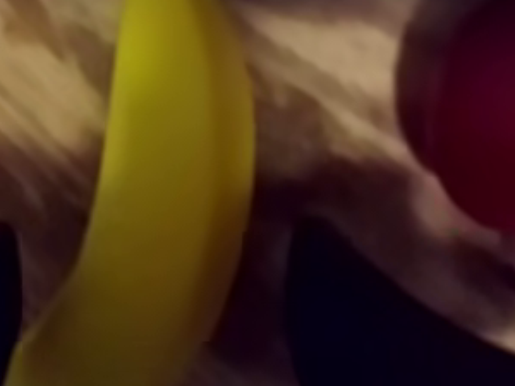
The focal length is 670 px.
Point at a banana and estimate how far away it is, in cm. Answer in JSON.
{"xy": [105, 354], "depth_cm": 11.9}
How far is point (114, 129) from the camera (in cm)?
12.3
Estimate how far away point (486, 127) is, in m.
0.103
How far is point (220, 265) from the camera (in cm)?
12.1
